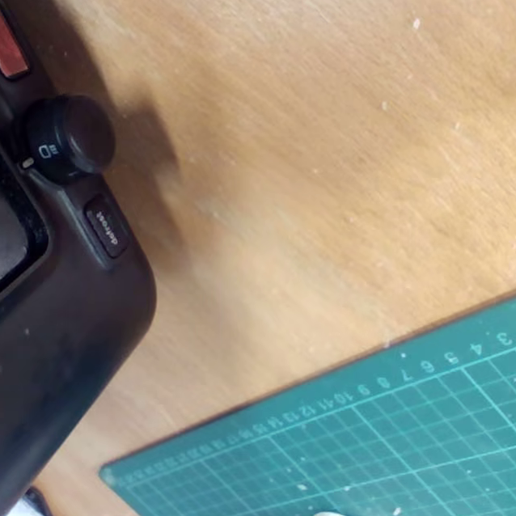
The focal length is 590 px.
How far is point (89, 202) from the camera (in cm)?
29.7
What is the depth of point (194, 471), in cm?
48.1
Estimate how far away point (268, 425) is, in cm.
41.8
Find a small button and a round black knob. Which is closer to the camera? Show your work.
Small button: pixel (102, 212), depth ≈ 30.5 cm
Round black knob: pixel (69, 131), depth ≈ 26.2 cm
Comparison: 26.2 < 30.5
Answer: round black knob
